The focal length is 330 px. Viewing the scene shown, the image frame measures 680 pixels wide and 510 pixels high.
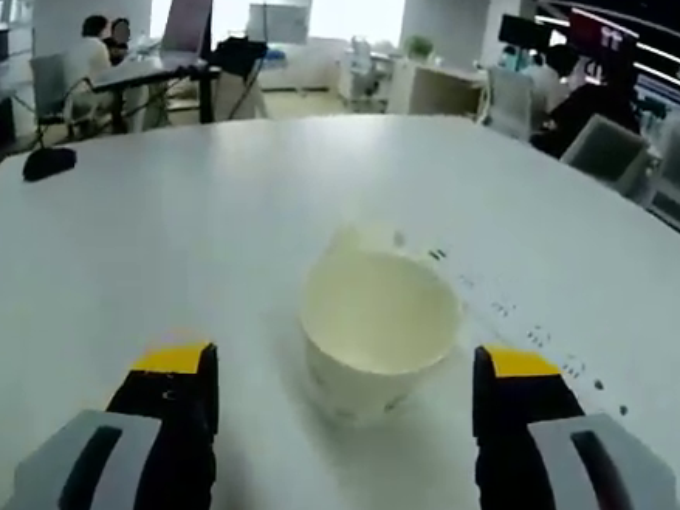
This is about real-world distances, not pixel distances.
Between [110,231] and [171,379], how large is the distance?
0.899 ft

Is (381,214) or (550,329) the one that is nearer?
(550,329)

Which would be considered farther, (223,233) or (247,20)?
(247,20)

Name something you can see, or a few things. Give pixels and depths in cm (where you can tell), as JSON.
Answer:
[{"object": "cup", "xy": [377, 327], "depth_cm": 15.3}, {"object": "mouse", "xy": [50, 161]}]

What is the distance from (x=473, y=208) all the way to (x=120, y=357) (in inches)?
16.44

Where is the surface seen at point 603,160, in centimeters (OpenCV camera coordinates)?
(121.9, -37.5, 110.5)

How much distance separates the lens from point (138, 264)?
250 millimetres

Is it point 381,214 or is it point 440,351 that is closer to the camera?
point 440,351

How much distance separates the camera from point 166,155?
1.430 feet

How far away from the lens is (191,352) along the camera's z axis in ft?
0.308

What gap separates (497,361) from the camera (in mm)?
88

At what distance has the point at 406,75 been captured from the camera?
3390 millimetres

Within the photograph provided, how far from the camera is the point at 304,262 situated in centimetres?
28.8

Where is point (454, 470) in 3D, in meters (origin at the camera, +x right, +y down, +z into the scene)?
(0.064, 0.127, 0.151)

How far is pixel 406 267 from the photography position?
0.169 m

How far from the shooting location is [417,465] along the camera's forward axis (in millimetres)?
154

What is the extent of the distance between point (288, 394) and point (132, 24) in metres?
4.835

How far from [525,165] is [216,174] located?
0.601 meters
